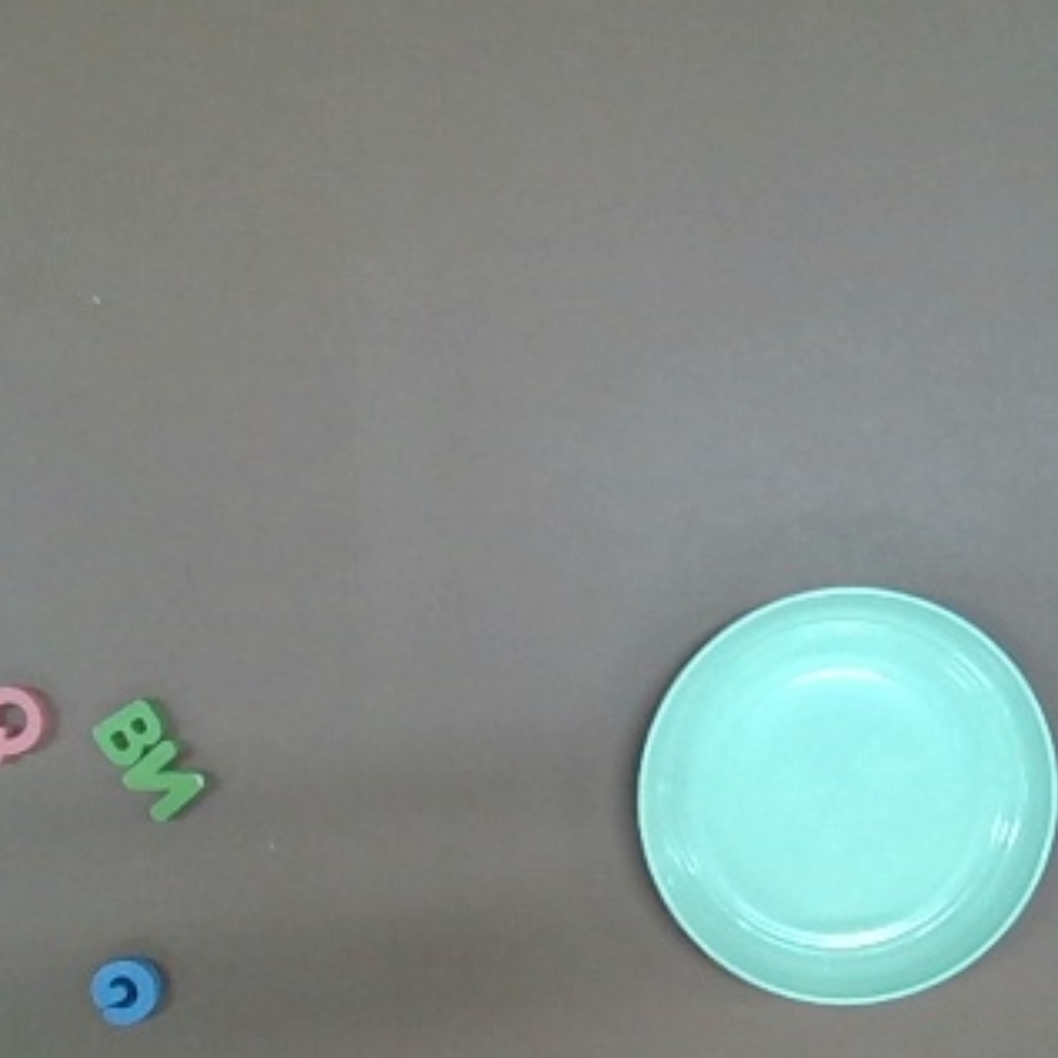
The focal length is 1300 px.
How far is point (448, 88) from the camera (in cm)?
59.5
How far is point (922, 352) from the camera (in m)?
0.610
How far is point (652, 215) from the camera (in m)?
0.602
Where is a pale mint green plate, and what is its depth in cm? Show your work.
Position in the image: (846, 799)
Opposite edges: (639, 796), (1056, 796)
Apparent span = 1056 - 639 = 417 px
Real span ≈ 19.7 cm
Distance = focal length × real span / apparent span = 1300 × 19.7 / 417 = 61.4 cm
